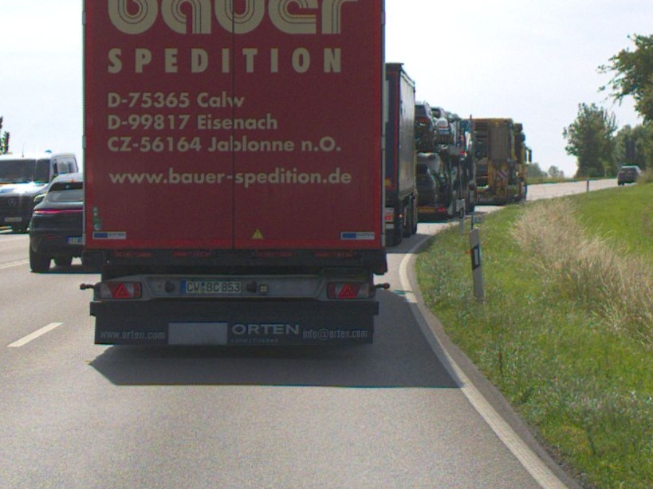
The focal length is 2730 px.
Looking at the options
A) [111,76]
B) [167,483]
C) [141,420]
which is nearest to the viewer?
[167,483]

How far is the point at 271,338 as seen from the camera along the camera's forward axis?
22.6 m

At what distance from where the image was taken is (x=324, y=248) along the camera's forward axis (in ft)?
74.1

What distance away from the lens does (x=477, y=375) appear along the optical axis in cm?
2106

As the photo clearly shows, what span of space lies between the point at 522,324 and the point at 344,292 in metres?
4.52

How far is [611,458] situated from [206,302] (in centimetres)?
1025

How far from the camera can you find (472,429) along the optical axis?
657 inches

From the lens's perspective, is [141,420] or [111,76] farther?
[111,76]

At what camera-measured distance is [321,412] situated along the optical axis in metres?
17.9

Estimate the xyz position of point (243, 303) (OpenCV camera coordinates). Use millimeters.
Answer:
(-776, 542, 25441)

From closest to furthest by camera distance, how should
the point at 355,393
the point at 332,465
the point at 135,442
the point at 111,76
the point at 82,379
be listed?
1. the point at 332,465
2. the point at 135,442
3. the point at 355,393
4. the point at 82,379
5. the point at 111,76

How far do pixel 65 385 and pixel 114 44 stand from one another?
350 centimetres

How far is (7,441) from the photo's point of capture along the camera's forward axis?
51.8 feet

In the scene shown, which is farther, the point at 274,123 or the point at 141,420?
the point at 274,123

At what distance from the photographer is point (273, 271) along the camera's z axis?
1019 inches

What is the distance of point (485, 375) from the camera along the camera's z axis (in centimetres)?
2127

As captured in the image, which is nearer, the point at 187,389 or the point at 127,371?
the point at 187,389

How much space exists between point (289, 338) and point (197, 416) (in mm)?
5083

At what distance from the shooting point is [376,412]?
17.9 meters

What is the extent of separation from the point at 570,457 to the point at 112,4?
27.1ft

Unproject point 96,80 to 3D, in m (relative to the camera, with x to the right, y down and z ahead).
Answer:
(-1.88, -1.33, 22.26)

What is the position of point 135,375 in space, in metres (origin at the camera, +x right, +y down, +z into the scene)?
(-1.46, 1.00, 20.89)

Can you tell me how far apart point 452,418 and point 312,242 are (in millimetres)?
5271
